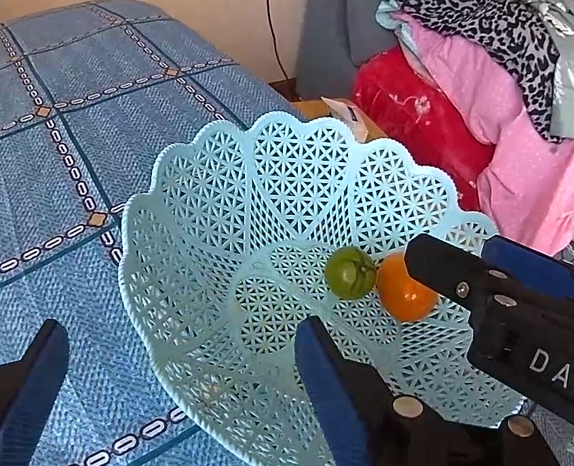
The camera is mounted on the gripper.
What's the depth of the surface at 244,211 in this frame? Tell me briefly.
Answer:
The depth is 251 millimeters.
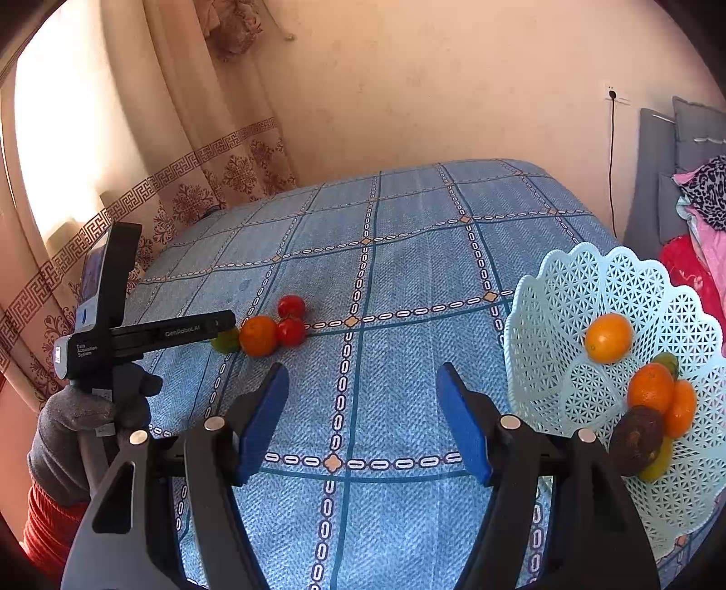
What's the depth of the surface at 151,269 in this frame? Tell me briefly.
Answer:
The depth is 470 millimeters.
